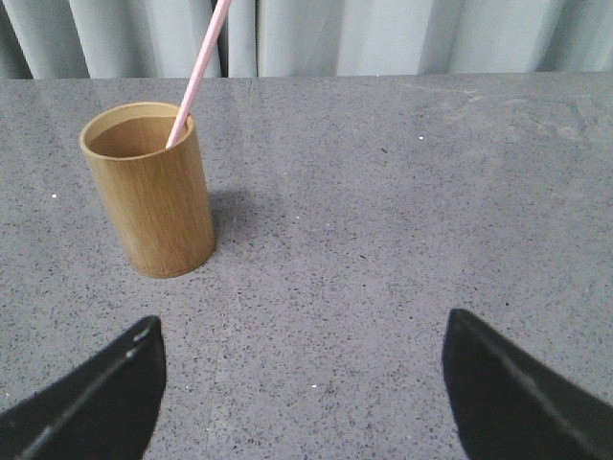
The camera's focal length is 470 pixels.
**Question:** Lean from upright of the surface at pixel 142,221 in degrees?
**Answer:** Approximately 2°.

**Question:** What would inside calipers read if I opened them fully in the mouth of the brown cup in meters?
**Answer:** Approximately 0.074 meters.

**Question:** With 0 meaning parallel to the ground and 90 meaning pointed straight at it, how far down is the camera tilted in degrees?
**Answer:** Approximately 44°.

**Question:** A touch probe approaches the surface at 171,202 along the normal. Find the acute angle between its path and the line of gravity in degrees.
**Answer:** Approximately 88°.

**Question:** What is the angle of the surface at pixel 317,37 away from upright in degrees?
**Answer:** Approximately 1°.

